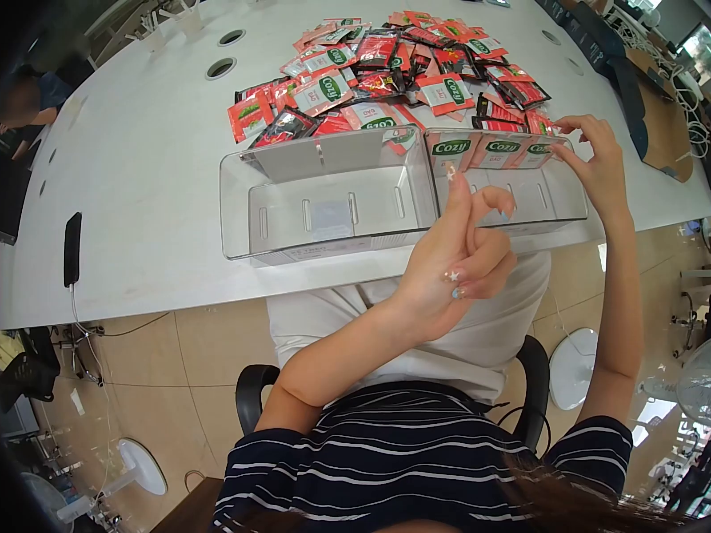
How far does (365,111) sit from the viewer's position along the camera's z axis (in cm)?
31.9

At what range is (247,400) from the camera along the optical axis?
0.42m

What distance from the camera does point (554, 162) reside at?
31.5 cm

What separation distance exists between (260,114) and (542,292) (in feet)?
1.86

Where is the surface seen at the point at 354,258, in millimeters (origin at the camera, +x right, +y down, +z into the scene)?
(-2, -9, 300)

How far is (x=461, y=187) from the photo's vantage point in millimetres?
158

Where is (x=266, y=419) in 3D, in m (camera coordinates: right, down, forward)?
(-0.108, 0.177, 0.270)

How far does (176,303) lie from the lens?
1.000ft

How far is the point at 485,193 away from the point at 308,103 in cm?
28.0

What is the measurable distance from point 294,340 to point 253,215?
9.78 inches

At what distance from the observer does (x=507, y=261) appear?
159 mm

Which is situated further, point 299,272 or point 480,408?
point 480,408

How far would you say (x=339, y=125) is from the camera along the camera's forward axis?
0.32 metres

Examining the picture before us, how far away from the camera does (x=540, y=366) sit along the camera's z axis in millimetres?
415

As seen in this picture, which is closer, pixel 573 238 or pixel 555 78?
pixel 573 238

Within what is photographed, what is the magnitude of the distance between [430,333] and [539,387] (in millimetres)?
420

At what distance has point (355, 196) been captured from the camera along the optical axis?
0.31 m

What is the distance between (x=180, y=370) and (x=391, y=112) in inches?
52.18

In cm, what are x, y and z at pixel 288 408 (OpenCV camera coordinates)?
(-8.1, 16.4, 27.9)

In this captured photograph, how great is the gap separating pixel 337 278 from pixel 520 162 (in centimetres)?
28.0
